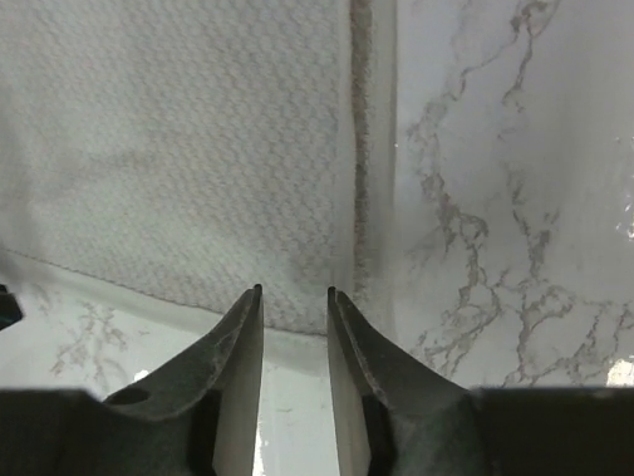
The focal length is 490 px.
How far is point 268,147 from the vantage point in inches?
6.37

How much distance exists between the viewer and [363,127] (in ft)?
0.48

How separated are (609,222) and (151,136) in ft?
0.50

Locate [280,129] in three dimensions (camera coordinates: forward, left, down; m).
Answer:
(0.158, 0.012, -0.035)

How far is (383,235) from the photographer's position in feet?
0.50

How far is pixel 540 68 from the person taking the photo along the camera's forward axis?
4.81 inches

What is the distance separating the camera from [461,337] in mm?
152

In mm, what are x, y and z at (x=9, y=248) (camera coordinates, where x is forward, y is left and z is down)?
(243, 157, 5)

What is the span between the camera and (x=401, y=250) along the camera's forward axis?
0.15 m

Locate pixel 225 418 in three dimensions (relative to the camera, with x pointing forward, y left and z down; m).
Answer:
(0.075, 0.014, 0.028)

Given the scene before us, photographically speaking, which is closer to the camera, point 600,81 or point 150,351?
point 600,81

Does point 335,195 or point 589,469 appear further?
point 335,195

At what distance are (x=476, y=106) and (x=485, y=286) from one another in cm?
5.1

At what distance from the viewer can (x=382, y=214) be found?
0.15 metres

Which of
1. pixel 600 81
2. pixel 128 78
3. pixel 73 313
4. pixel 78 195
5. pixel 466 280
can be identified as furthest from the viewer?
pixel 73 313

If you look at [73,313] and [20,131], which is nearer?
[20,131]

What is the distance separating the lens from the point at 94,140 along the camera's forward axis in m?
0.20

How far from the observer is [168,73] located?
0.558 ft

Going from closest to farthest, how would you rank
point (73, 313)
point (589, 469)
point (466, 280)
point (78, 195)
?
point (589, 469) < point (466, 280) < point (78, 195) < point (73, 313)

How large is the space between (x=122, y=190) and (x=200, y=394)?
0.470ft

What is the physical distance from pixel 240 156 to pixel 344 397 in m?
0.10

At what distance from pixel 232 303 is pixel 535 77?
0.414ft
